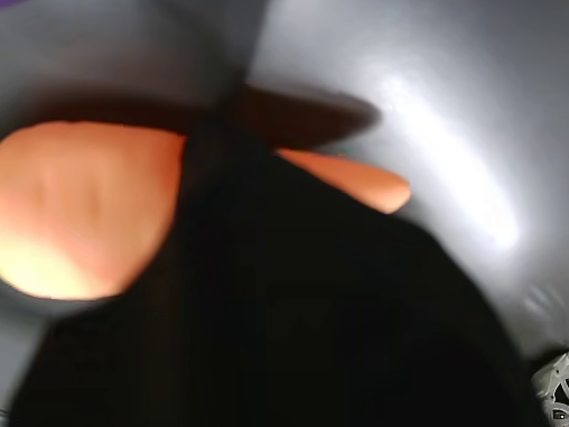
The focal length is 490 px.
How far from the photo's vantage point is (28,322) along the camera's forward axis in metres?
0.20

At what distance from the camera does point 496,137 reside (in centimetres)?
13.8

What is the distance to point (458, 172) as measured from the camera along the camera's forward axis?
0.487ft

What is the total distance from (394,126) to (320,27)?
0.04 meters

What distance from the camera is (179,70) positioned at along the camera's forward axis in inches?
4.39

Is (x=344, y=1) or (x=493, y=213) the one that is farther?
(x=493, y=213)

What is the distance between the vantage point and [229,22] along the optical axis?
0.10 meters

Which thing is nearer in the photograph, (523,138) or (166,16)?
(166,16)

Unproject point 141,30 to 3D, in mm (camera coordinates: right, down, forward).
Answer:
(-32, -42, 102)

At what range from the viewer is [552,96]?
0.13 meters

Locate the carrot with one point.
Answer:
(89, 210)

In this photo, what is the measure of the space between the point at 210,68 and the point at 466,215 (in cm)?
10.6

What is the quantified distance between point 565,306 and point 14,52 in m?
0.29

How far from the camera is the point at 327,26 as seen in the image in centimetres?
10.6

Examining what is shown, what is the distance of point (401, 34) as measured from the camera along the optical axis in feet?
0.36

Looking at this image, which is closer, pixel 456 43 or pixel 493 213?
pixel 456 43

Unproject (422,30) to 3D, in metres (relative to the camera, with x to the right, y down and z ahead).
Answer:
(0.035, -0.045, 0.108)

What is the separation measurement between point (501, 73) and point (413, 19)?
0.109ft
